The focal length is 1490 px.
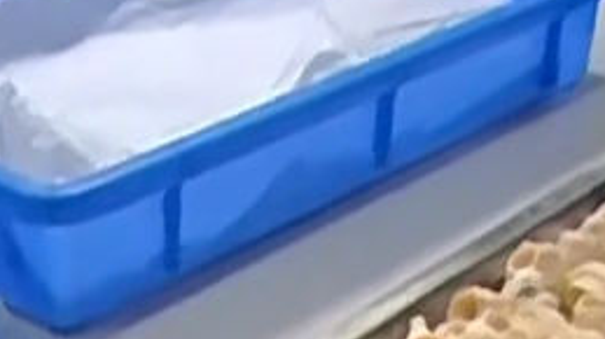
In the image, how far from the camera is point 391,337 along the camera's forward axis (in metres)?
0.501

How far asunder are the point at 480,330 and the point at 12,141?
175mm

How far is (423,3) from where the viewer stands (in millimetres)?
726

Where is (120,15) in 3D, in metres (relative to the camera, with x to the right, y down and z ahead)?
(-0.093, -0.078, 0.756)

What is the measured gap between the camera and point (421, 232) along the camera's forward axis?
90.6 centimetres

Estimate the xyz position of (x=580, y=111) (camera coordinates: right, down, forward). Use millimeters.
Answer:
(139, -29, 764)

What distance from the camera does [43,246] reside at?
50.4 centimetres

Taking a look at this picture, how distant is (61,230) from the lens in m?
0.500

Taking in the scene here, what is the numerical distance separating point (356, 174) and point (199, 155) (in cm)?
11.2

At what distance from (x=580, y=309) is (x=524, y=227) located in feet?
0.251

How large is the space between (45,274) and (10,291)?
0.064 ft

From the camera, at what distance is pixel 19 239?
0.509 meters

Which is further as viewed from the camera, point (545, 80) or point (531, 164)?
point (531, 164)

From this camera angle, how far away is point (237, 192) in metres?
0.543

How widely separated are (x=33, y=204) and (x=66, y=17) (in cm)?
24.8

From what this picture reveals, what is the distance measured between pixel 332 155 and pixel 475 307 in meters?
0.112

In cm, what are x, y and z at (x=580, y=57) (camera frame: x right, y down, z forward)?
(13.1, -5.3, 72.3)

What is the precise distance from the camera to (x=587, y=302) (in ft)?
1.690

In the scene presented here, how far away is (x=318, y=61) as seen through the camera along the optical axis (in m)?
0.626
